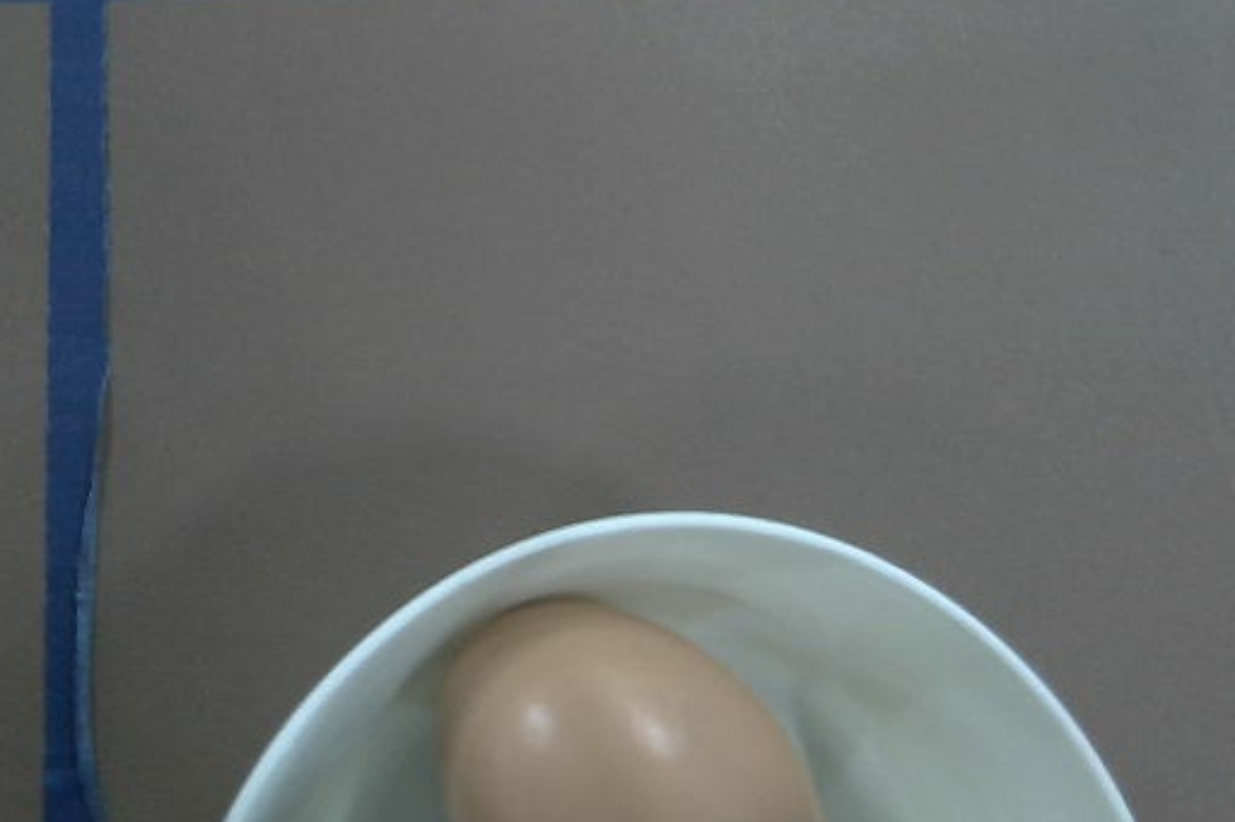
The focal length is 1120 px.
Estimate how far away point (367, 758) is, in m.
0.165
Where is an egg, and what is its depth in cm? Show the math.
Pixel: (633, 734)
Opposite edges: (445, 730), (785, 730)
Apparent size = 785 - 445 = 340 px
Physical size ~ 4.7 cm
Distance from the camera = focal length * physical size / apparent size = 1120 * 4.7 / 340 = 15.5 cm
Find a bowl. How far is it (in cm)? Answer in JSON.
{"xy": [1002, 673], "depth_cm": 15.6}
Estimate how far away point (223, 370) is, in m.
0.191
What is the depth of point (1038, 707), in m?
0.154
